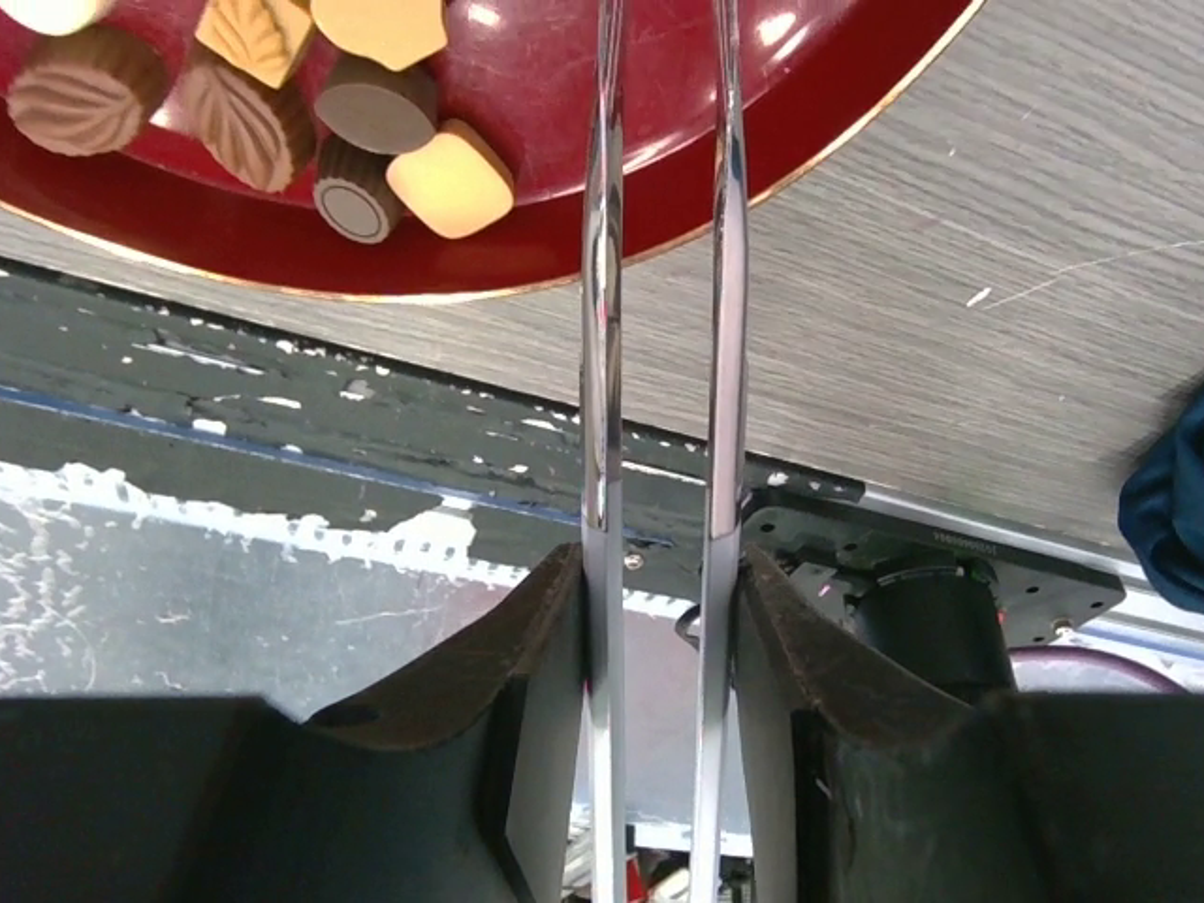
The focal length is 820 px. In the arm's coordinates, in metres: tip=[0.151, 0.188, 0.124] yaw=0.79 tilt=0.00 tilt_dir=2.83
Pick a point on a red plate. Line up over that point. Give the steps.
Red plate: pixel (147, 198)
Spot straight below the gripper: (660, 262)
Error right in the image ≈ -0.133 m
Error up in the image ≈ 0.011 m
Image right, in the arm's axes = (cos(yaw), sin(yaw)) = (cos(0.79), sin(0.79)) = (0.704, 0.710)
Image up, in the arm's axes = (-sin(yaw), cos(yaw)) = (-0.710, 0.704)
Move = error right × image right + error up × image up = -0.133 × (0.704, 0.710) + 0.011 × (-0.710, 0.704) = (-0.101, -0.087) m
Target = tip + move = (0.151, 0.188) + (-0.101, -0.087) = (0.050, 0.101) m
Distance to move = √((-0.101)² + (-0.087)²) = 0.133 m
Lined up before moving (within 0.02 m)? 0.133 ≥ 0.02, so no
